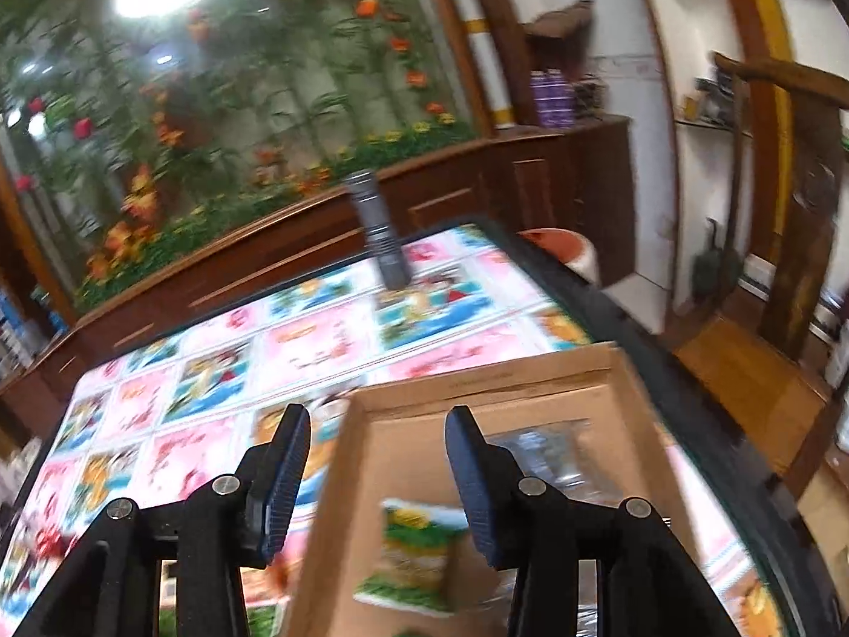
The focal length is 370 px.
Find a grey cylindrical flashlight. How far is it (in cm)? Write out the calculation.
Location: (382, 238)
Endpoints: (356, 172), (401, 290)
Size in the image = √((401 - 356)² + (290 - 172)²) = 126 px
Physical size ≈ 15.6 cm
Distance = focal length · physical size / size in the image = 370 · 15.6 / 126 = 45.8 cm
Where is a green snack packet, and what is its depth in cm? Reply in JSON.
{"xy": [415, 559], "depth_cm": 16.7}
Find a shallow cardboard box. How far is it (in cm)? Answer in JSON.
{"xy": [503, 390], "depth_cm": 26.5}
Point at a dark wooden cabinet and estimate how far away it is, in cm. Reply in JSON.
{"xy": [442, 208], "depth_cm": 128.1}
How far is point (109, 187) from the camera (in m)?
1.044
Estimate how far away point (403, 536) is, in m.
0.181
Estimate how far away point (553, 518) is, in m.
0.060
